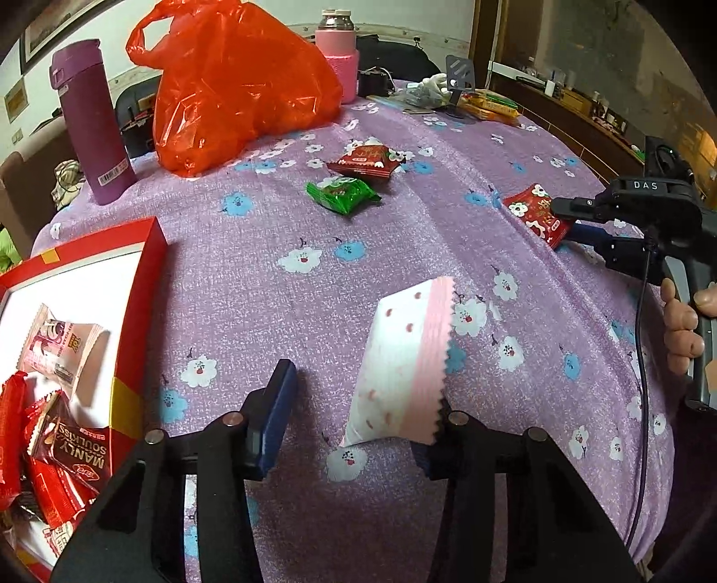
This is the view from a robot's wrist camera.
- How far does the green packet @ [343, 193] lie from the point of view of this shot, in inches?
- Maybe 7.7 inches.
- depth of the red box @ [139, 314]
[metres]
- The camera is 0.126 metres from the red box @ [139, 314].
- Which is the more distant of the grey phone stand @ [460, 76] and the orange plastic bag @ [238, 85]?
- The grey phone stand is deeper.
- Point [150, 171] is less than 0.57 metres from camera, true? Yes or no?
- yes
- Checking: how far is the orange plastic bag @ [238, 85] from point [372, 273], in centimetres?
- approx 26.0 centimetres
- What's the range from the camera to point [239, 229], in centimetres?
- Approximately 19.3 centimetres.
